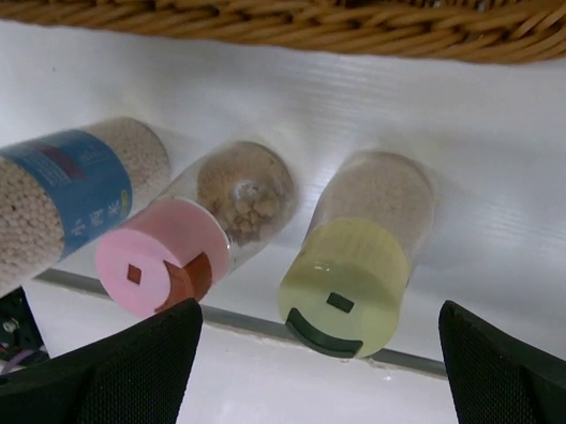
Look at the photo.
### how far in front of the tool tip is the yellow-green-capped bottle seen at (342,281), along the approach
For the fingertips to be even with the yellow-green-capped bottle seen at (342,281), the arm must advance 0.008 m.

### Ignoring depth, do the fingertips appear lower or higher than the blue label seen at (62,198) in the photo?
The fingertips are lower in the photo.

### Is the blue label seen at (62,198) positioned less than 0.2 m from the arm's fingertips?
yes

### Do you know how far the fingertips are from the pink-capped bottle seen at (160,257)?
Measured at the fingertips, my distance to the pink-capped bottle seen at (160,257) is 0.068 m.

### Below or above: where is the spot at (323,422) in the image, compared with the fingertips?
The spot at (323,422) appears below the fingertips in the image.

